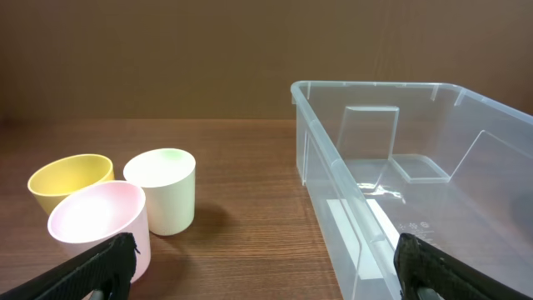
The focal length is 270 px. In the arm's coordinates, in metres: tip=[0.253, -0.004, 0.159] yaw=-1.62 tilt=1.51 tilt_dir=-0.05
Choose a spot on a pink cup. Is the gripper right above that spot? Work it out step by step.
Pink cup: pixel (100, 220)
Going straight down, the gripper lands: below the picture
Gap right in the picture: about -0.166 m
Gap up in the picture: about 0.138 m
Picture right, in the arm's axes = (cos(yaw), sin(yaw)) = (cos(-1.62), sin(-1.62)) = (-0.049, -0.999)
Picture up, in the arm's axes = (-sin(yaw), cos(yaw)) = (0.999, -0.049)
Move = gap right * picture right + gap up * picture up = -0.166 * (-0.049, -0.999) + 0.138 * (0.999, -0.049) = (0.146, 0.159) m
Goal = tip + move = (0.253, -0.004) + (0.146, 0.159) = (0.399, 0.155) m
Length of the move = sqrt(0.146^2 + 0.159^2) = 0.216 m
Lined up (within 0.02 m)? 0.216 >= 0.02, so no
